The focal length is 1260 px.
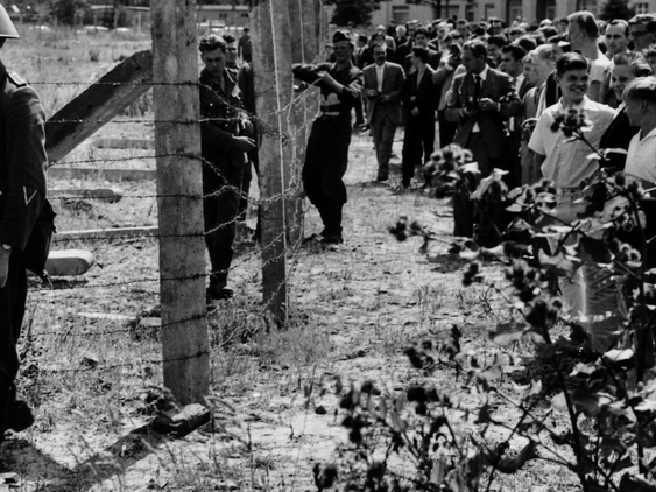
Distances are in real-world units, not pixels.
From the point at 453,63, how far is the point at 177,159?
31.3 feet

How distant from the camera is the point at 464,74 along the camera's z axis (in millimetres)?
11412

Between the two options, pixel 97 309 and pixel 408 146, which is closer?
pixel 97 309

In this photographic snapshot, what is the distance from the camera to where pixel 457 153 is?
3111mm

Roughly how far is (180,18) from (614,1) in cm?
5101

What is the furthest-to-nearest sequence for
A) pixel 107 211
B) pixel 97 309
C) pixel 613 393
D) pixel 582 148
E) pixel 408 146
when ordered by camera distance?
pixel 408 146, pixel 107 211, pixel 97 309, pixel 582 148, pixel 613 393

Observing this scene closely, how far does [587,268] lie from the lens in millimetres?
4600

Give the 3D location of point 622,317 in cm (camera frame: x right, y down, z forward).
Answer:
(81, 20, 344)

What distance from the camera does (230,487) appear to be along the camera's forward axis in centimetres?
488

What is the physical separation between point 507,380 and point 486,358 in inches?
12.6

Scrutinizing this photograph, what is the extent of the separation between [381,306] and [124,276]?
2.10m

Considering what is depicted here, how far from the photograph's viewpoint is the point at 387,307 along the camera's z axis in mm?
8601

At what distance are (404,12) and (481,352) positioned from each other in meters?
70.0

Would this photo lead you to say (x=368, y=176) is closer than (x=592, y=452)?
No

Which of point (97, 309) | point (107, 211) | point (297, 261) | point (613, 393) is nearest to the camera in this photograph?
point (613, 393)

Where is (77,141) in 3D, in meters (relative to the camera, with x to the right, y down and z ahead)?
(-1.17, -0.49, 5.88)

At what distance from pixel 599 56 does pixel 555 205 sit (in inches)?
234

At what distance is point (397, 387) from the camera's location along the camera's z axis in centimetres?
644

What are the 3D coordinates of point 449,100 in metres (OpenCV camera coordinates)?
(1.11, -1.33, 11.48)

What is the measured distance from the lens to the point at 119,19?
6602cm

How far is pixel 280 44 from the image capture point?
9016mm

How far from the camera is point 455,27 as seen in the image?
2867cm
